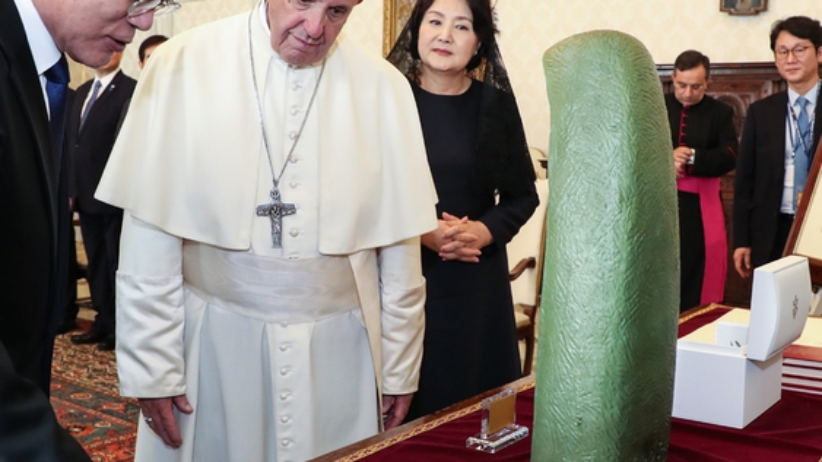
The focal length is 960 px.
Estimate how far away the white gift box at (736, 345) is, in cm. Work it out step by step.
Opposite edges: (789, 256), (728, 428)
True size ≈ 36.2 cm
Size in pixels = √((789 - 728)² + (428 - 256)²) = 182 px
Depth = focal length · true size / size in pixels = 960 · 36.2 / 182 = 190.9 cm
